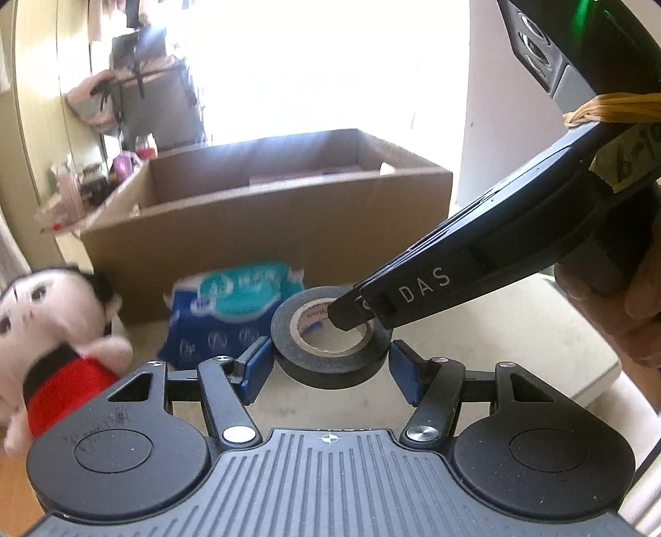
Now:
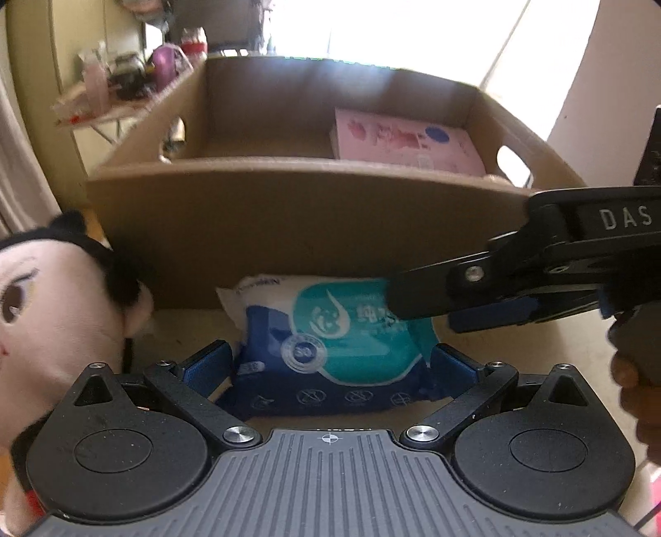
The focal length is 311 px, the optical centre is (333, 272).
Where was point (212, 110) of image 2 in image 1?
[155, 197]
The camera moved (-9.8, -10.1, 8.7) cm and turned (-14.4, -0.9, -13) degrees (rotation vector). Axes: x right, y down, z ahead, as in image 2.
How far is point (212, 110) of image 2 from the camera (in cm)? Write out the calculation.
Same point in image 1: (155, 197)
Lens distortion: too large to triangulate
Estimated depth ≈ 30.3 cm
